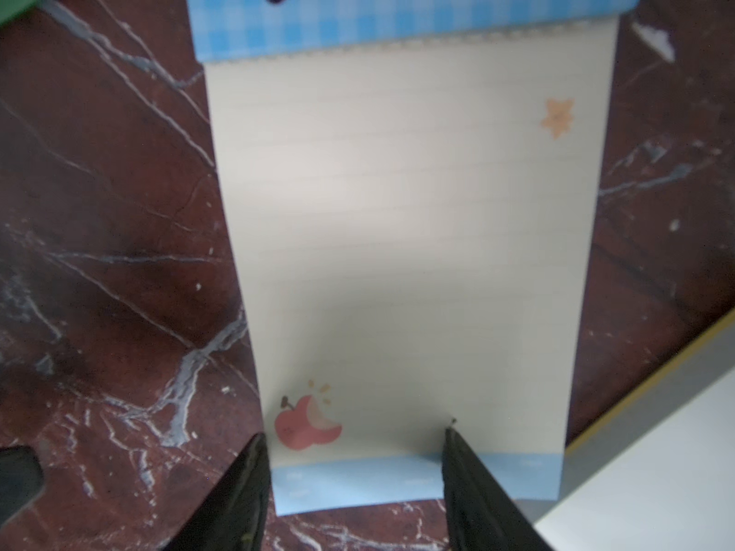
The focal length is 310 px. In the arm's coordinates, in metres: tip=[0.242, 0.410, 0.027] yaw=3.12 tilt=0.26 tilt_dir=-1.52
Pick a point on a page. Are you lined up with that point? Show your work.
Page: at (408, 165)
Going straight down, the gripper lands at: (355, 443)
Error right in the image: about 0.012 m
Error up in the image: about 0.077 m
Image right, in the arm's axes = (cos(yaw), sin(yaw)) = (cos(3.12), sin(3.12)) = (-1.000, 0.022)
Image up, in the arm's axes = (-sin(yaw), cos(yaw)) = (-0.022, -1.000)
Move = error right * image right + error up * image up = 0.012 * (-1.000, 0.022) + 0.077 * (-0.022, -1.000) = (-0.014, -0.077) m
New position = tip + move = (0.242, 0.410) + (-0.014, -0.077) = (0.228, 0.333) m
Length of the move = sqrt((-0.014)^2 + (-0.077)^2) = 0.078 m
Lined up (within 0.02 m)? 0.078 >= 0.02, so no
